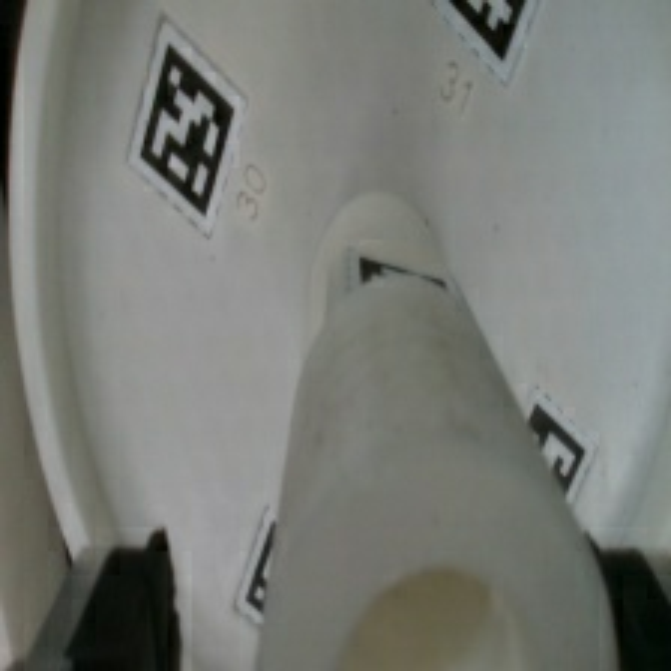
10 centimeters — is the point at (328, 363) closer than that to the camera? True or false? True.
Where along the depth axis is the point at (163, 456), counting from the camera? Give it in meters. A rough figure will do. 0.15 meters.
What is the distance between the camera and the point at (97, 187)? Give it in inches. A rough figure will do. 5 inches.
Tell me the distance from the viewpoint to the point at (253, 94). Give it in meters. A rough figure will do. 0.13 meters.
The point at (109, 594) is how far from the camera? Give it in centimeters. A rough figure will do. 7 centimeters.
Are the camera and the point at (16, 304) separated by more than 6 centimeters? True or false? True.
